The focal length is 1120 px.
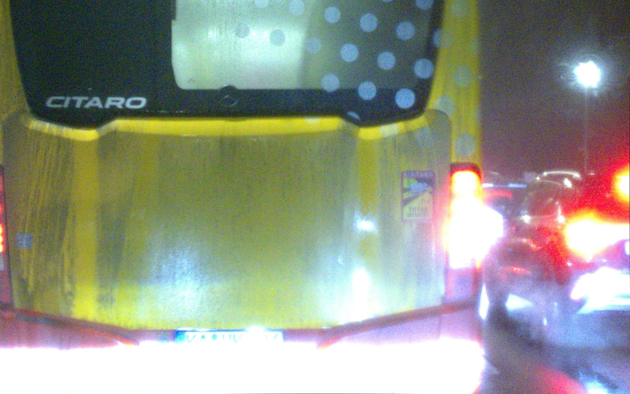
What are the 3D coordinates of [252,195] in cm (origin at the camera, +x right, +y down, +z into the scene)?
(-29, 1, 534)

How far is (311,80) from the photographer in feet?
17.6

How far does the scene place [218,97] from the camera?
534 cm

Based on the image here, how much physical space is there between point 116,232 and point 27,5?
1.14m

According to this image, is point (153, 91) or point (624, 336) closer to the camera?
point (153, 91)

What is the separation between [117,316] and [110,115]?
95 cm

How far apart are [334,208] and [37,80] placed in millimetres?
1540

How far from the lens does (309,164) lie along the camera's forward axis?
5.38m

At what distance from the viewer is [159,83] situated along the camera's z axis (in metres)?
5.35

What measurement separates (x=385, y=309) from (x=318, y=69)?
118 cm

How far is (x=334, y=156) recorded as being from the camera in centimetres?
538

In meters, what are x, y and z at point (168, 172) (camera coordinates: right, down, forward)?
(-0.69, -0.10, 5.35)

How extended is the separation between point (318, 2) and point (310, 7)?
0.14 ft

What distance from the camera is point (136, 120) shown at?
5380 millimetres

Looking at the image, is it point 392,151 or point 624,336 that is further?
point 624,336

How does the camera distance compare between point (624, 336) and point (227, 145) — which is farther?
point (624, 336)

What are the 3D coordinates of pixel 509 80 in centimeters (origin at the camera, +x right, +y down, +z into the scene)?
(93, -53, 534)

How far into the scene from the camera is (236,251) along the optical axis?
17.6 feet

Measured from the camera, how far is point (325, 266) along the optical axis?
17.6 feet

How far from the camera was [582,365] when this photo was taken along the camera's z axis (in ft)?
32.4

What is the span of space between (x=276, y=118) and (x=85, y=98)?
0.91 m
